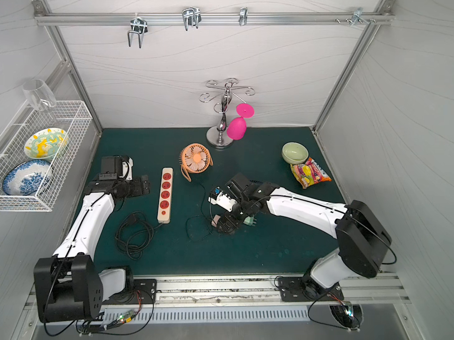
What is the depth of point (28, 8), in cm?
76.2
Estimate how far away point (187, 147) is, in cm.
99.7
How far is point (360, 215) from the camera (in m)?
0.487
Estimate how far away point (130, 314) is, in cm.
70.0
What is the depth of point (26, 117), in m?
0.715
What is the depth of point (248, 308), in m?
0.727
